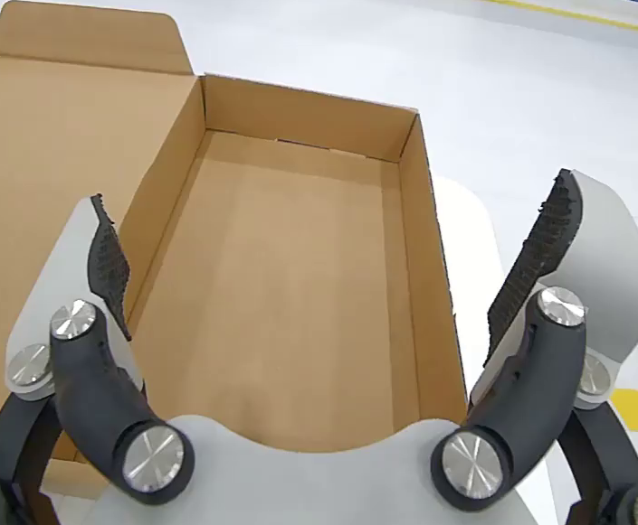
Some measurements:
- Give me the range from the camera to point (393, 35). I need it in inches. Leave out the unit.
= 73
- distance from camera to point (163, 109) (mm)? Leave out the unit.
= 352
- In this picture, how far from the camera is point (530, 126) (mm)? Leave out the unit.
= 1613
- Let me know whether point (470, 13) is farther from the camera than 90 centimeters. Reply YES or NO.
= YES.
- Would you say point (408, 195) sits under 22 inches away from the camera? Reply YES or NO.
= YES.
